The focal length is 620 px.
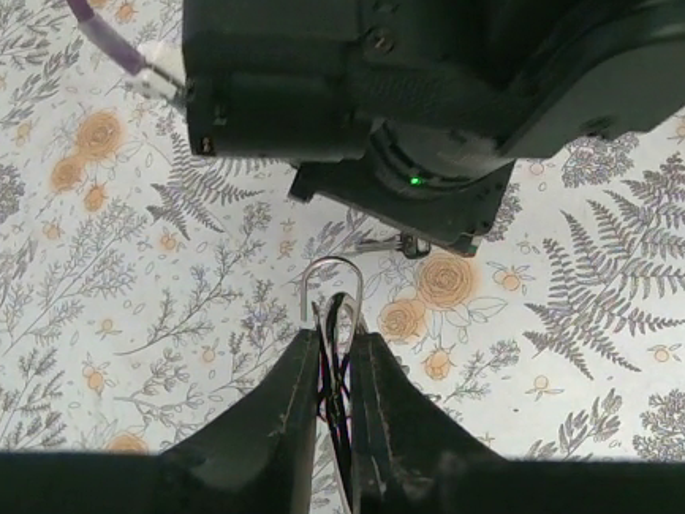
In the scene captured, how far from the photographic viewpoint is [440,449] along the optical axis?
0.255 feet

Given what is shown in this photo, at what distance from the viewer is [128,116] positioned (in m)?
0.512

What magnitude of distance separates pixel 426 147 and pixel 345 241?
0.242 meters

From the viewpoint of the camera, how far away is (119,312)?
0.467 metres

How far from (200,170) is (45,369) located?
19.4 cm

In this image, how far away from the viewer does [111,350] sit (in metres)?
0.461

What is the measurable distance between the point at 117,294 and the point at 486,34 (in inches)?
15.65

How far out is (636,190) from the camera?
397mm

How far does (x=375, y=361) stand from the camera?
0.116 m

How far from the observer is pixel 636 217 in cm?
39.3

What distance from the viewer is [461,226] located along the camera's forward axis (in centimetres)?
28.3

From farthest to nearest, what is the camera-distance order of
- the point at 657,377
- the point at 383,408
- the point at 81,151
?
the point at 81,151 > the point at 657,377 > the point at 383,408

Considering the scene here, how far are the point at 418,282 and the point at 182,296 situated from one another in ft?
0.575

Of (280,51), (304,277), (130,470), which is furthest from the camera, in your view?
(304,277)

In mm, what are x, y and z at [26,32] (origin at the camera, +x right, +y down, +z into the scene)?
(-291, -206, 565)

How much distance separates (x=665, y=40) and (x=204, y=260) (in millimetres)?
388

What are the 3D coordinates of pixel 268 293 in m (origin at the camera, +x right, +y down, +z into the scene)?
(-0.053, 0.026, 0.442)

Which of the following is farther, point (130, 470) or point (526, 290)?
point (526, 290)

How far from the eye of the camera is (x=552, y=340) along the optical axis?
387 millimetres

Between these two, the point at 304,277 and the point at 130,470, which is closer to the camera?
the point at 130,470

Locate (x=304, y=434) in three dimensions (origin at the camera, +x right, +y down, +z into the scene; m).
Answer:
(-0.005, 0.024, 0.084)

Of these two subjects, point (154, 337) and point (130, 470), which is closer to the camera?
point (130, 470)

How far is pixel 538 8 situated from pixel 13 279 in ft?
1.609
